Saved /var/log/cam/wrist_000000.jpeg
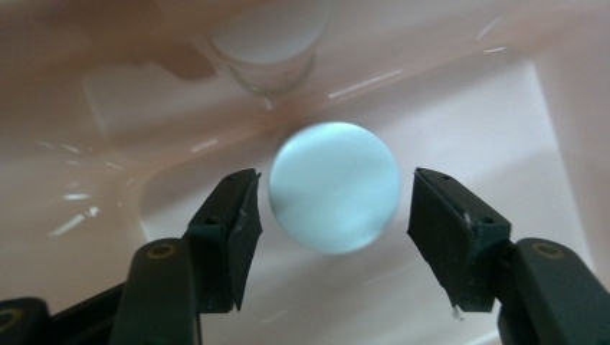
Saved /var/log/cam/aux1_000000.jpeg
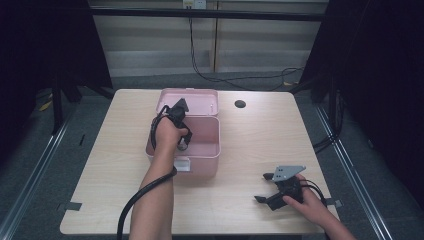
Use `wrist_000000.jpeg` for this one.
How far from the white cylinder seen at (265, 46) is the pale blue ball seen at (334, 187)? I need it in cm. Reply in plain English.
8.1 centimeters or so.
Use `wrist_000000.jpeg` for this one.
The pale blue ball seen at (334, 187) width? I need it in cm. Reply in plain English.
About 4.0 centimeters, judging by the image.
